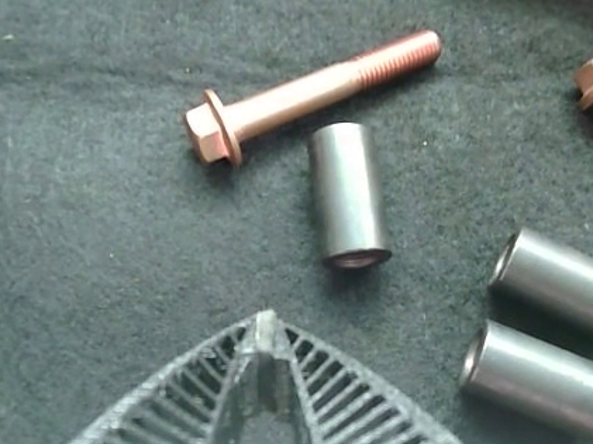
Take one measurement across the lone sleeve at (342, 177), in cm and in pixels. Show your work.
Actual size ≈ 3.5 cm
Opposite edges: (333, 124), (358, 267)
Size in pixels = √((358 − 333)² + (267 − 124)²) = 145 px
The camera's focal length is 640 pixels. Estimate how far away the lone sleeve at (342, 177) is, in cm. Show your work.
Distance = focal length × actual size ÷ size in pixels = 640 × 3.5 ÷ 145 = 15.4 cm
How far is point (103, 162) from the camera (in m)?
0.153
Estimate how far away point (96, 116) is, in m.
0.157
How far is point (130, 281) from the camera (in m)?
0.148
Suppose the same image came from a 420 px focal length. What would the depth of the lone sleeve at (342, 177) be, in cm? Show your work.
Distance = focal length × actual size ÷ size in pixels = 420 × 3.5 ÷ 145 = 10.1 cm
